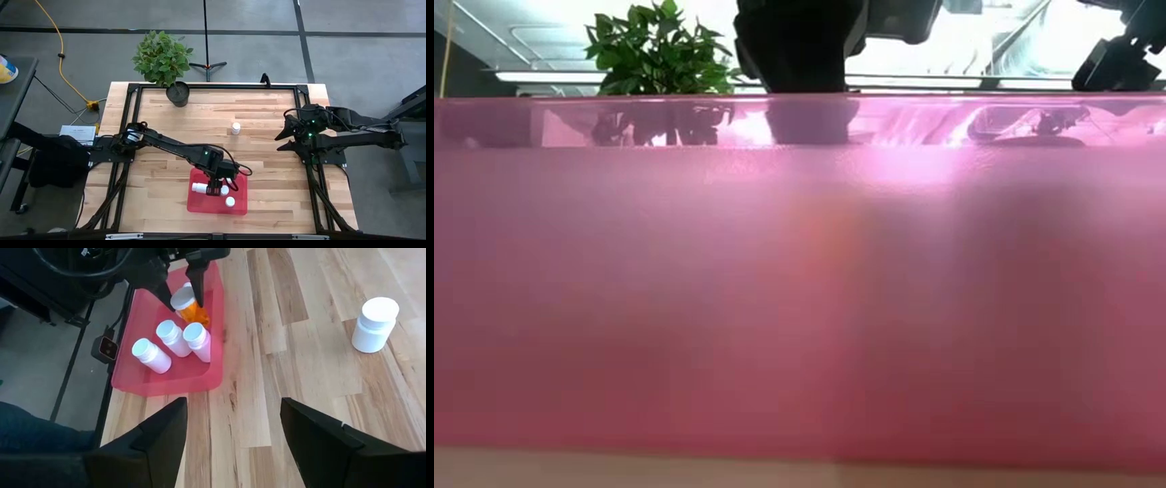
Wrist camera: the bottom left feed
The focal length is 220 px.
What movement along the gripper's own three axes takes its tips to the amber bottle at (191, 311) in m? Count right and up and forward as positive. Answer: -0.052, +0.018, +0.260
